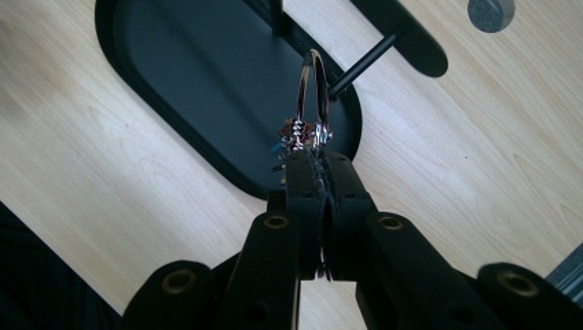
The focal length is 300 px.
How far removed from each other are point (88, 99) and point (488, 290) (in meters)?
0.372

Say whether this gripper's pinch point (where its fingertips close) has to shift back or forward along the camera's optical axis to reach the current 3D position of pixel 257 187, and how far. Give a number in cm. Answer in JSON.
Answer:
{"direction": "forward", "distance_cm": 20.5}

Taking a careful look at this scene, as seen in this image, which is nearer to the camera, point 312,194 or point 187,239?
point 312,194

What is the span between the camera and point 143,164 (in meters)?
0.317

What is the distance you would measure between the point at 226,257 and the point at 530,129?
35.5 cm

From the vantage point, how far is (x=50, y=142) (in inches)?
12.45

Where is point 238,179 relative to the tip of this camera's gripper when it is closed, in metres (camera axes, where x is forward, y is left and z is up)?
(0.203, 0.064, -0.009)

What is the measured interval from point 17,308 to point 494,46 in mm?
596

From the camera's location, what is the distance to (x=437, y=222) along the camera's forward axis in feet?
1.058

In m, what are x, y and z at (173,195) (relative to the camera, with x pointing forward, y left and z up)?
(0.319, 0.125, -0.033)

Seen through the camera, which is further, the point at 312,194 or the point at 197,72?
the point at 197,72

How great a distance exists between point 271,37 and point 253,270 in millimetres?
294

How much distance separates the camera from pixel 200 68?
0.312m

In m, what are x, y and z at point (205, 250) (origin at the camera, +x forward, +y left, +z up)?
(0.322, 0.092, -0.093)

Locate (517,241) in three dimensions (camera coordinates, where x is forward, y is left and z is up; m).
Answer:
(0.325, -0.248, -0.084)

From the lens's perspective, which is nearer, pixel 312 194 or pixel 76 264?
pixel 312 194

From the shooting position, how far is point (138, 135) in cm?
31.6

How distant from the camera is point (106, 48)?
306 millimetres

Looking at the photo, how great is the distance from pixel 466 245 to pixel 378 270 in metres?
0.319

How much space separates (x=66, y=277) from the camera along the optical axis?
0.336 meters

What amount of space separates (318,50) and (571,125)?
0.931 ft

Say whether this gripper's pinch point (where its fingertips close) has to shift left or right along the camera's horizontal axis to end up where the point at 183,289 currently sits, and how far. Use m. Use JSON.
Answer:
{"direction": "left", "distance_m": 0.028}

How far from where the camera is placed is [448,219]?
1.058 ft

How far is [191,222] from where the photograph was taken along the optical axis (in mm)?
320

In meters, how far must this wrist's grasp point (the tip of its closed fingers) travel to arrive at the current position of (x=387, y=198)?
0.231
